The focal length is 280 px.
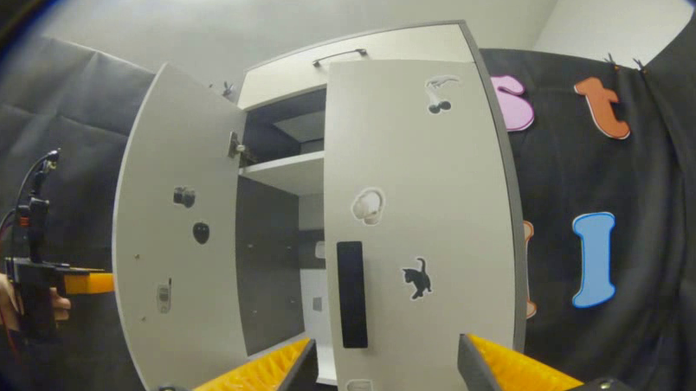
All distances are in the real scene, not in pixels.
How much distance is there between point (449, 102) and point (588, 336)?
84.9 centimetres

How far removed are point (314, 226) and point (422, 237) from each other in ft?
1.443

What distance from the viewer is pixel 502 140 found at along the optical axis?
1.172ft

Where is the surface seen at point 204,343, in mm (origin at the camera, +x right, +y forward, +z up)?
(-252, 358, -267)

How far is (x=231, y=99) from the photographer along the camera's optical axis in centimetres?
111.0

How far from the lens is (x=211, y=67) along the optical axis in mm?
1745

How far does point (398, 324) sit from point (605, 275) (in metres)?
0.707

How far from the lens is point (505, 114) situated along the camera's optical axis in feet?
2.307

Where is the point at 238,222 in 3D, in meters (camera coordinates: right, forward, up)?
(-0.217, 0.517, -0.056)

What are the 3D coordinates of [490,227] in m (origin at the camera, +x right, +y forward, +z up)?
(0.184, 0.323, -0.045)

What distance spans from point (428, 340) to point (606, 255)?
2.216 feet

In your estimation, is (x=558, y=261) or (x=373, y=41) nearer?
(x=373, y=41)

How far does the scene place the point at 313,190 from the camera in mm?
712

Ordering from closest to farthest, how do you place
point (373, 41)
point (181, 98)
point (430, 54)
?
point (181, 98) → point (430, 54) → point (373, 41)

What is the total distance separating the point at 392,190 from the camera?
1.180ft

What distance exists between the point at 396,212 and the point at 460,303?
0.158m

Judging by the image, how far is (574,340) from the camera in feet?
1.661

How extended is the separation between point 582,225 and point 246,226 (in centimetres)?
85.9

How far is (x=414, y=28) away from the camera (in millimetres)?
490

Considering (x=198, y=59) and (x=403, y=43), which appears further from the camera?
(x=198, y=59)

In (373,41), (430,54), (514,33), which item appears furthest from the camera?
(514,33)

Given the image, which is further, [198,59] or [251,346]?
[198,59]

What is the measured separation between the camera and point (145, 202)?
32.1 centimetres
